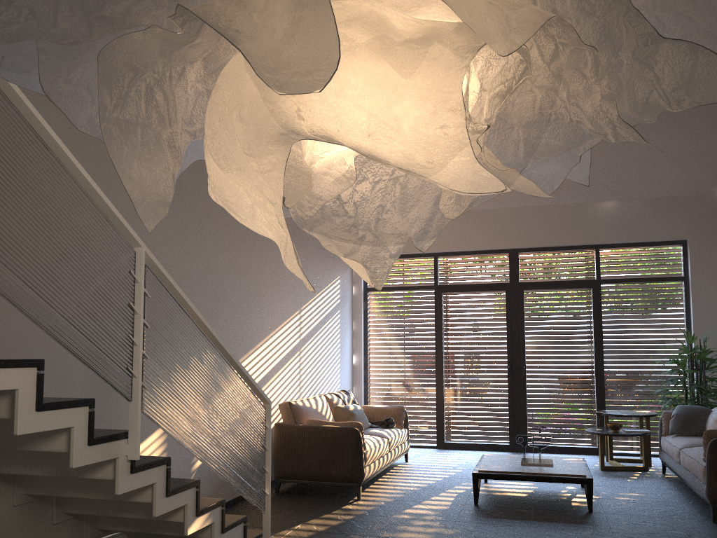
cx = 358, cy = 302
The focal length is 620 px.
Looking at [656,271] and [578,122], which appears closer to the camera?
[578,122]

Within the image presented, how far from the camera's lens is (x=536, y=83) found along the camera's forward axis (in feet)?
2.99

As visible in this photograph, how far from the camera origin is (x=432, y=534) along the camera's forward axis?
475cm

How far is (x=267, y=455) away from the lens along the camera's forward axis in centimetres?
424

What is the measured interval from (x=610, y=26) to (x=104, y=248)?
2.44 meters

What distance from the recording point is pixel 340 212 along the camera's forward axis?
1010 mm

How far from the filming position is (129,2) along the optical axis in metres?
0.66

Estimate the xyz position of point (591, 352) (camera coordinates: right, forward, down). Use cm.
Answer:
(326, 869, 69)

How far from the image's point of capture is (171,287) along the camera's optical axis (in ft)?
10.5

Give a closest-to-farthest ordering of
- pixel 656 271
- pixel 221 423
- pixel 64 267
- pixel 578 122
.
pixel 578 122 < pixel 64 267 < pixel 221 423 < pixel 656 271

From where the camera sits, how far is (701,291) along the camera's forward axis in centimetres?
820

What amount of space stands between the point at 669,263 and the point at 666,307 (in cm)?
61

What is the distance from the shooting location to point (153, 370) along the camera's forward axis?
302 centimetres

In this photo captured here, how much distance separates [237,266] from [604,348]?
213 inches

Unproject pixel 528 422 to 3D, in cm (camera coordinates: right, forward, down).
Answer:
(243, 885, 170)

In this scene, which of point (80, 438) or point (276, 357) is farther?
point (276, 357)

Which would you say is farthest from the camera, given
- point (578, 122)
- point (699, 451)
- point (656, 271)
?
point (656, 271)

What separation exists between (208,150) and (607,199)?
8.30m

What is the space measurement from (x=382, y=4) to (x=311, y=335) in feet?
23.3

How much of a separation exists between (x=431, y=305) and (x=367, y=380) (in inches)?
59.7

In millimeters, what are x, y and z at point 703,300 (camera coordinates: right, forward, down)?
(4553, 8186, -30)

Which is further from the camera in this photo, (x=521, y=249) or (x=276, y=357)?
(x=521, y=249)

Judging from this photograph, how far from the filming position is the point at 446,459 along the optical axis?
8204 mm
